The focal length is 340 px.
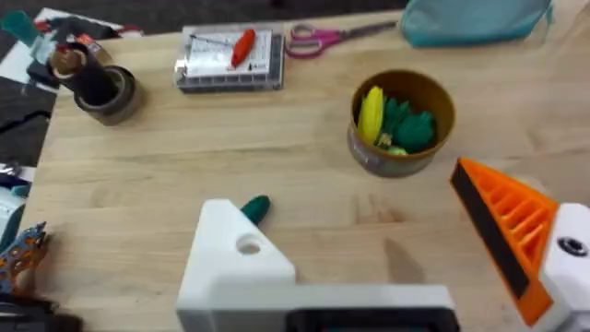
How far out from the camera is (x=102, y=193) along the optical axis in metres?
0.587

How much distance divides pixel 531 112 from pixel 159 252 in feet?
2.090

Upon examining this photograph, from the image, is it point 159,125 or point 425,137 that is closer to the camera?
point 425,137

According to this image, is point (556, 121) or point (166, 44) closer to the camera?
point (556, 121)

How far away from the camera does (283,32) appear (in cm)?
65.2

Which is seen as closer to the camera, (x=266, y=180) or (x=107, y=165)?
(x=266, y=180)

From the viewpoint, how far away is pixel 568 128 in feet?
1.733

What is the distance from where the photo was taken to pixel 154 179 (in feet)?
1.918

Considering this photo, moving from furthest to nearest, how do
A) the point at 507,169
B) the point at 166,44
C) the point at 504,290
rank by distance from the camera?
the point at 166,44, the point at 507,169, the point at 504,290

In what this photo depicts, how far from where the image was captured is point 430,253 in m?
0.473

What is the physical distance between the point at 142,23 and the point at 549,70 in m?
2.164

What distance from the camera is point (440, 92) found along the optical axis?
1.538ft

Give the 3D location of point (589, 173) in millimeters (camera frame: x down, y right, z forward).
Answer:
(7, 439, 496)

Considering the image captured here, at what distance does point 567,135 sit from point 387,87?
11.65 inches

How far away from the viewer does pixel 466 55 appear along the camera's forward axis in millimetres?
600

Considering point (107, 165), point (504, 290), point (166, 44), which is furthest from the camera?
point (166, 44)

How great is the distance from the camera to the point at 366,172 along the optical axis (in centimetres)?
53.1

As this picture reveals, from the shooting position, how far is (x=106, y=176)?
0.600 m

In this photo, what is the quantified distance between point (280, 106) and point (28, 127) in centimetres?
184.2

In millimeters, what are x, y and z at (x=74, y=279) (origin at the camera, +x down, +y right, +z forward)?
(173, -341, 524)

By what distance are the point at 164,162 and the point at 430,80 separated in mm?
453

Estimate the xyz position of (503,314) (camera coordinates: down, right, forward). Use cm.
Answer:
(18.6, 27.1, 43.0)

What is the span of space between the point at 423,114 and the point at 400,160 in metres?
0.106
